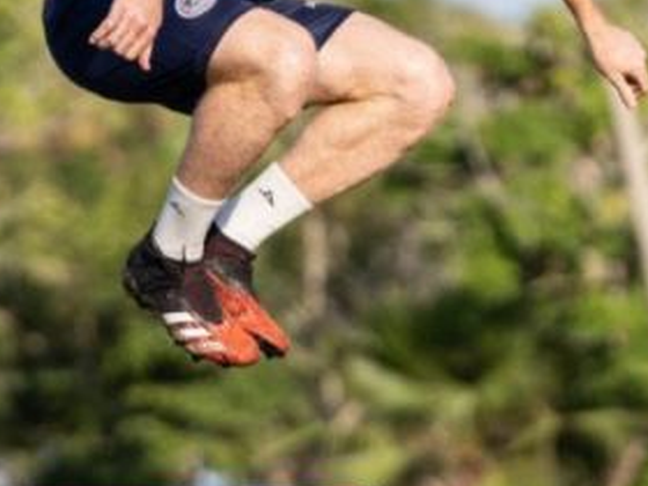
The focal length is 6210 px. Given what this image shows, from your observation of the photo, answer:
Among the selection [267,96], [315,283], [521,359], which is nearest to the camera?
[267,96]

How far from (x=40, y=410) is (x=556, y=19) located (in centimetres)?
1247

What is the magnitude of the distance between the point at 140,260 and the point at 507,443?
4635 cm

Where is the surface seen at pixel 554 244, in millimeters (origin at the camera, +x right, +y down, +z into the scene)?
(2312, 11, 62381)

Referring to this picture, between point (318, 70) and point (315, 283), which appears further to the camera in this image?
point (315, 283)

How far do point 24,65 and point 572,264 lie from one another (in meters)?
9.97

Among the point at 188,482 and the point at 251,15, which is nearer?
the point at 251,15

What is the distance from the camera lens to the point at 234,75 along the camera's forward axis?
14.0m

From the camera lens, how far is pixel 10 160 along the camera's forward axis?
7306cm

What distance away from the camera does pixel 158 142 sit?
77965mm

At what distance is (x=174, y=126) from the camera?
74341 mm

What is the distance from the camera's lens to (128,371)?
72.5 meters

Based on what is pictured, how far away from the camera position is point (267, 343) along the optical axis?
1495cm

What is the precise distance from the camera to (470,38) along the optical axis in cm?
6570

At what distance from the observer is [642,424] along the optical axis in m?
61.6

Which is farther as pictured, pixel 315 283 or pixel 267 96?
pixel 315 283

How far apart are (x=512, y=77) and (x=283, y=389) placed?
15.8ft

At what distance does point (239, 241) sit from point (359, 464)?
4448 centimetres

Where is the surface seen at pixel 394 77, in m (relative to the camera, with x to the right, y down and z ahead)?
(0.16, -0.39, 14.49)

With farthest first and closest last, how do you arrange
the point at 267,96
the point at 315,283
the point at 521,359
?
the point at 315,283 → the point at 521,359 → the point at 267,96

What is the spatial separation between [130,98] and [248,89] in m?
0.56

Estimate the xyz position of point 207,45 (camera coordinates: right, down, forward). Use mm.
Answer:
(-263, -445, 13945)

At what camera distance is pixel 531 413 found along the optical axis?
201ft
